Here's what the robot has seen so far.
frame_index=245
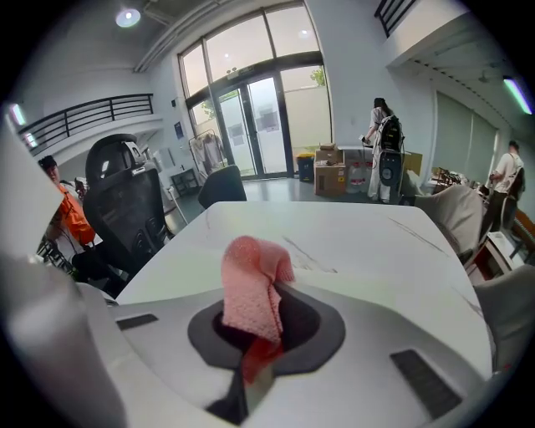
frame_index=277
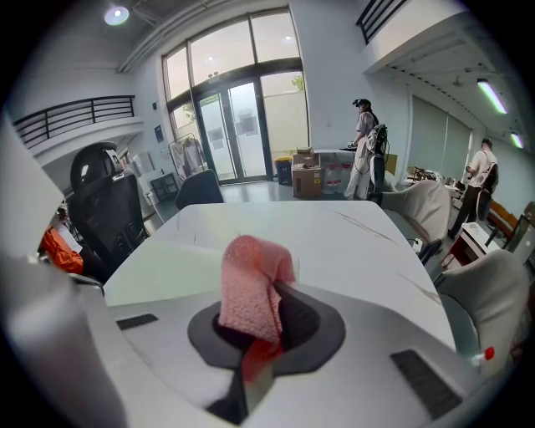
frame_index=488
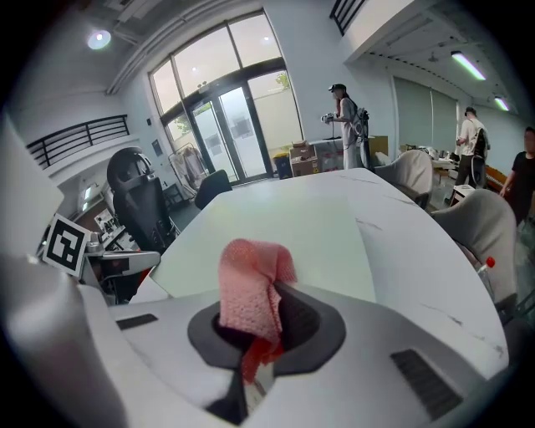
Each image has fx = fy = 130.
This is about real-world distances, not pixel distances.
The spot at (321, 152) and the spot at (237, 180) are 2.3 m apart.
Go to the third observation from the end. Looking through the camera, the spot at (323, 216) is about 0.3 m away.
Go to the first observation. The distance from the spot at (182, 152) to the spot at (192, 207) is 1.9 m.
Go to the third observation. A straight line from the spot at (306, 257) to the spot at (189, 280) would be 0.2 m long.
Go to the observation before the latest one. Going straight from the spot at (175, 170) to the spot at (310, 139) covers 3.6 m.
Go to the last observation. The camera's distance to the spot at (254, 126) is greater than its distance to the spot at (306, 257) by 2.4 m.
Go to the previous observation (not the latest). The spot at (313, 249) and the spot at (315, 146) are 2.8 m apart.
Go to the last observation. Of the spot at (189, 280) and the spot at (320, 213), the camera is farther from the spot at (320, 213).
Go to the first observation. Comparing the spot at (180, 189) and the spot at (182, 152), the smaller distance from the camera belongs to the spot at (182, 152).
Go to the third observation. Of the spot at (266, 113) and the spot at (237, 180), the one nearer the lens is the spot at (266, 113).
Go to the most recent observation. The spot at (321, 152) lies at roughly 2.1 m from the camera.
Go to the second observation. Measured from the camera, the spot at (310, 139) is 2.3 m away.
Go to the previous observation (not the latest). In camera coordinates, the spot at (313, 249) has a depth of 0.2 m.
